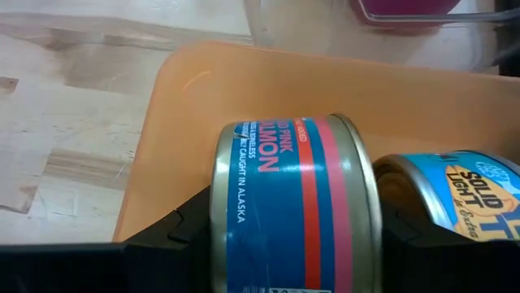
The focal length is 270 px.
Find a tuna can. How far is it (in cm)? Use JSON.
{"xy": [453, 187], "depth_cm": 7.6}
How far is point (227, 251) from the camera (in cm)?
6.2
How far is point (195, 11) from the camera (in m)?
0.192
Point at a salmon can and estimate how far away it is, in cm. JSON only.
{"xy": [296, 212], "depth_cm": 6.4}
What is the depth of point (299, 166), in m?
0.070
